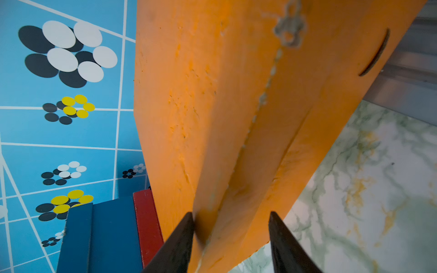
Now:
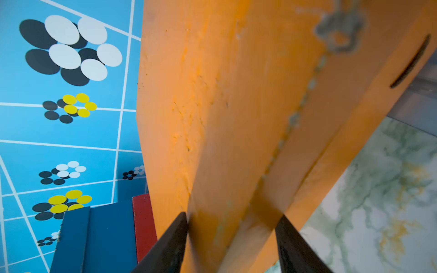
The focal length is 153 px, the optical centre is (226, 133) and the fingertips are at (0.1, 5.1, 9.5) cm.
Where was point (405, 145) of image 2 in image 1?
[360, 116]
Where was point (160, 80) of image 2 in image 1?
[154, 76]
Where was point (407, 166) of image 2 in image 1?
[362, 133]
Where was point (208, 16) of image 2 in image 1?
[198, 15]
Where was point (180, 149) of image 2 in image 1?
[177, 137]
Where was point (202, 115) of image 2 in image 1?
[195, 104]
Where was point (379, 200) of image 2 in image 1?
[343, 164]
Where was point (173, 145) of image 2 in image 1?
[170, 135]
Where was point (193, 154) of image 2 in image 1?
[188, 140]
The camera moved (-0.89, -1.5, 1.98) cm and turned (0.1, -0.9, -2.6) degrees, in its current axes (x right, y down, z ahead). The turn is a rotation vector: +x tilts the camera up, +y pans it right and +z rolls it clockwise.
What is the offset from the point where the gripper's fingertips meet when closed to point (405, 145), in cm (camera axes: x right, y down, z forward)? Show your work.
Same point in image 1: (360, 116)
Lens distortion: small
Corrected for the turn = (360, 116) rotated by (-0.1, 0.9, 2.6) degrees = (365, 122)
Disparity in x = 365 − 405 = -40 px
Pixels from centre = 365 − 226 = 139 px
Depth = (focal length × move right − pixels from centre × move ahead) ÷ disparity = (153 × (-0.89) − 139 × 1.98) ÷ (-40) = (-136.17 − 275.22) ÷ (-40) = -411.39 ÷ (-40) = 10.3 cm
Right of the camera = (x − centre x) × depth ÷ focal length = (405 − 226) × 10.3 ÷ 153 = 12.1 cm
Down from the camera = (y − centre y) × depth ÷ focal length = (145 − 133) × 10.3 ÷ 153 = 0.8 cm
From the fingertips = (right, down, depth) − fingertips = (12.1, 0.8, 10.3) − (0.1, 5.1, 9.5) = (12.0, -4.3, 0.8) cm
Would the fingertips close on that exact spot? no
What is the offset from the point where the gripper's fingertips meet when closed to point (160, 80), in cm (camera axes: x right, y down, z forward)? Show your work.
Same point in image 1: (154, 76)
Lens distortion: small
Corrected for the turn = (154, 76) rotated by (-0.1, 0.9, 2.6) degrees = (160, 74)
Disparity in y = 74 − 80 = -6 px, too small to triangulate
Estimated depth ≈ 15.4 cm
Right of the camera ≈ -6.7 cm
Down from the camera ≈ -5.0 cm
From the fingertips = (right, down, depth) − fingertips = (-6.7, -5.0, 15.4) − (0.1, 5.1, 9.5) = (-6.8, -10.1, 5.9) cm
Would the fingertips close on that exact spot? no
